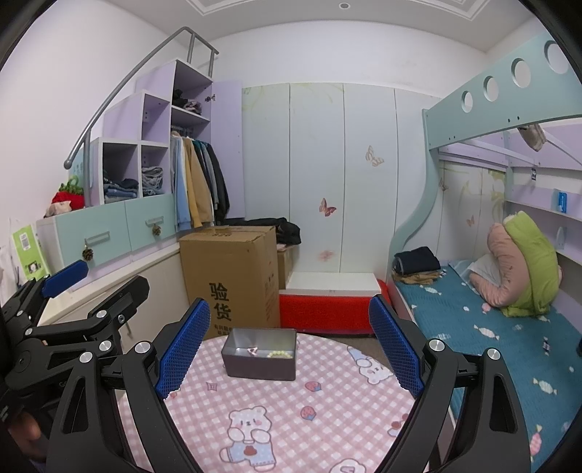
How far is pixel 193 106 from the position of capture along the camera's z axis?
4.281ft

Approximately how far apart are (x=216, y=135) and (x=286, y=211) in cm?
80.8

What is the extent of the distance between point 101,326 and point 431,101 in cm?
203.0

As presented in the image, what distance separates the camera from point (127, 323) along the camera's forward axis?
719mm

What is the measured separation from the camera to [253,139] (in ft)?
5.209

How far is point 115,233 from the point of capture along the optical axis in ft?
2.564

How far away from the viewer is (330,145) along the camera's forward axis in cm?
150.4

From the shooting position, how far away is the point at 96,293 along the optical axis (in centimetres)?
59.1

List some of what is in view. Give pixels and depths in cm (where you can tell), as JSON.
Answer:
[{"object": "small pink trinket", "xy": [252, 350], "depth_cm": 47.9}, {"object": "pink checked cloth", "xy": [291, 400], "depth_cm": 34.1}, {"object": "tall cardboard box", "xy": [231, 277], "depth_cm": 106.1}, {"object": "pale bead bracelet", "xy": [280, 354]}]

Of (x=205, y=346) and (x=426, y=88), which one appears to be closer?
(x=205, y=346)

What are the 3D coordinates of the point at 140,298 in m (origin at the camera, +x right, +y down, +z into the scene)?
(-0.099, 0.038, 0.126)

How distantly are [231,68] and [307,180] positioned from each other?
1.198 m

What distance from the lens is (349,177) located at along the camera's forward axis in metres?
1.539

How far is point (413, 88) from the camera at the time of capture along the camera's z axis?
1239 millimetres

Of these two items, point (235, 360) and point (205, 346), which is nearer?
point (235, 360)

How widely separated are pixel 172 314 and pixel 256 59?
195.8 centimetres

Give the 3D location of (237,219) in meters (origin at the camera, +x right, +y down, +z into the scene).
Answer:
(-0.378, -0.175, 1.700)

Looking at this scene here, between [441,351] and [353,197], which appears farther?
[353,197]
